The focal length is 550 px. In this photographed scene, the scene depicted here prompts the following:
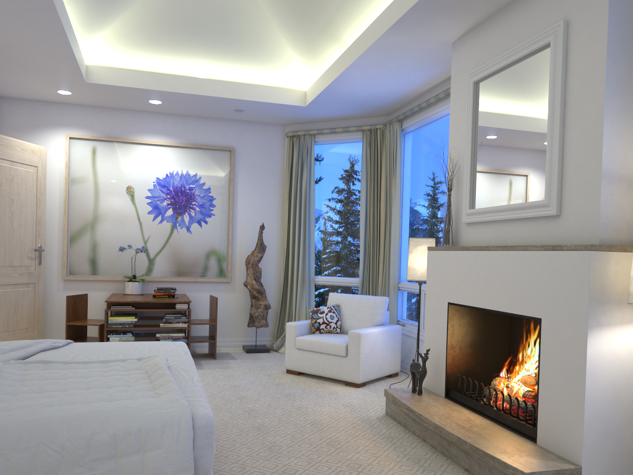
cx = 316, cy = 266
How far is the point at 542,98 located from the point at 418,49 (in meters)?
1.28

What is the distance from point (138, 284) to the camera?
18.2 ft

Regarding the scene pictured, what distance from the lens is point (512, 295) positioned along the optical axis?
2.84m

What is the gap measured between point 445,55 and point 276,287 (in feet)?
10.4

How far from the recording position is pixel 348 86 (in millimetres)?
4667

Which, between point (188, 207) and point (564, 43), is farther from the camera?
point (188, 207)

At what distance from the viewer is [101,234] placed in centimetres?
561

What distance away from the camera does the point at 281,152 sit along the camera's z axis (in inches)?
242

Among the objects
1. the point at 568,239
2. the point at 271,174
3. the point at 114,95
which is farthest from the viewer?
the point at 271,174

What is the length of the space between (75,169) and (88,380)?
402 cm

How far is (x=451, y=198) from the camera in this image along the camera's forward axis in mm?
3553

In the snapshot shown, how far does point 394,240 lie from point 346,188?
94 centimetres

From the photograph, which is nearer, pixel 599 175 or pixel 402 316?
pixel 599 175

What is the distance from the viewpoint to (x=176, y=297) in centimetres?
536

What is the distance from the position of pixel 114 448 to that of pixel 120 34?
4052mm

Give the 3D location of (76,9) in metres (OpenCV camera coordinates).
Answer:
(-1.76, -1.89, 4.02)

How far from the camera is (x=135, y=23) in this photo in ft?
15.1

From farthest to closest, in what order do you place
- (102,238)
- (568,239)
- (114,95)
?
(102,238) → (114,95) → (568,239)

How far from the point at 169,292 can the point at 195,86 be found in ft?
6.38

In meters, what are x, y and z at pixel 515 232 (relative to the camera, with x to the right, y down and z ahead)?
(1.09, -0.19, 2.99)

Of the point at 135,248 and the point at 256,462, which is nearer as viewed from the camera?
the point at 256,462

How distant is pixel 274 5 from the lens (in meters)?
4.49

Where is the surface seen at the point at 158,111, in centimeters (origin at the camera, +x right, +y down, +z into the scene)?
(-164, -162, 568)
